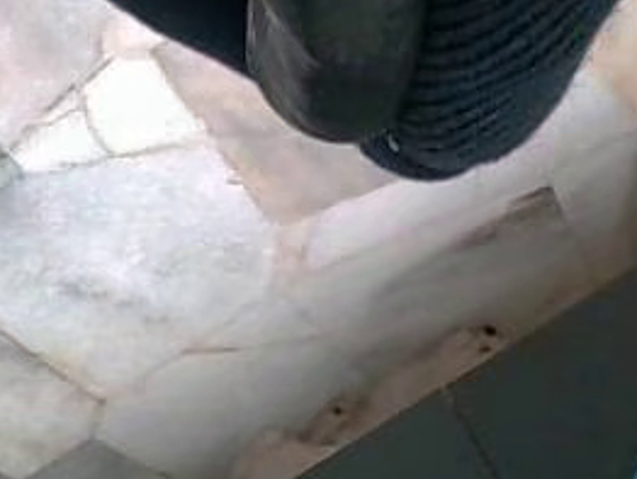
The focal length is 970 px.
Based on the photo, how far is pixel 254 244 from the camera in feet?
3.247

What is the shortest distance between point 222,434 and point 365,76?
1.129m

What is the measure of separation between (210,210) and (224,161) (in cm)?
5.7

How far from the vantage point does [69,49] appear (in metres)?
0.784

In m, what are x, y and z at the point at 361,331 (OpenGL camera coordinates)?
(0.051, -0.107, -1.141)

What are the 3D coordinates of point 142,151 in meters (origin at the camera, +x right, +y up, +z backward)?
(-0.154, 0.077, -0.871)

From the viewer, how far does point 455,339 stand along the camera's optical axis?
121.9 centimetres

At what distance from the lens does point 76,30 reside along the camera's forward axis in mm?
775

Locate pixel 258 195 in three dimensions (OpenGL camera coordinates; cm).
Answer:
(-5.6, 4.2, -95.0)

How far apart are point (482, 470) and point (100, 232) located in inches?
15.83

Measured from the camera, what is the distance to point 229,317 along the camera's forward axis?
1045mm

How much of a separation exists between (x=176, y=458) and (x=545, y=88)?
113.5cm

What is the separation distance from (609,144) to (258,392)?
49.0 cm

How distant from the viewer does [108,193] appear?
0.888 metres

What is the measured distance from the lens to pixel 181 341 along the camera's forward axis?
1.044 metres

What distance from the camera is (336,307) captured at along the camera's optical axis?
1.100 meters

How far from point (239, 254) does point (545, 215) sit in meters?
0.369

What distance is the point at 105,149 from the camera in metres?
0.856
